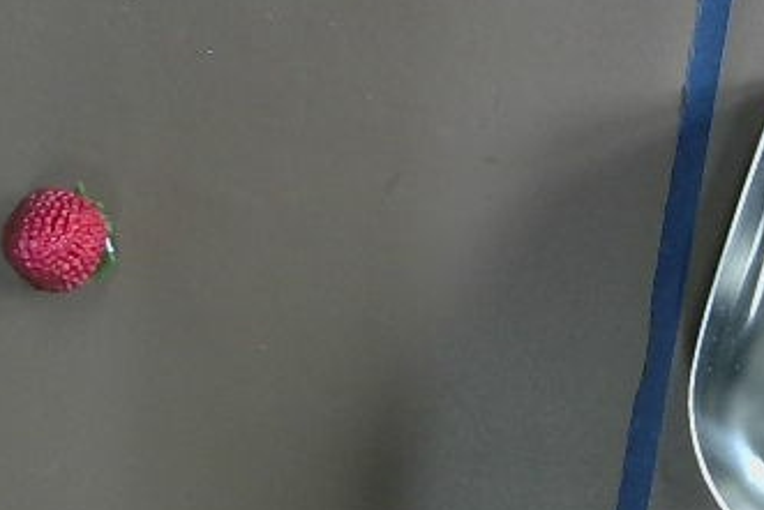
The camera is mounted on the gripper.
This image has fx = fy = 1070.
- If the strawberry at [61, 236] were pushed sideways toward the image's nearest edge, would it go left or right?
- left
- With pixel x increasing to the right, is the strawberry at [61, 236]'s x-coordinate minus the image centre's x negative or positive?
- negative
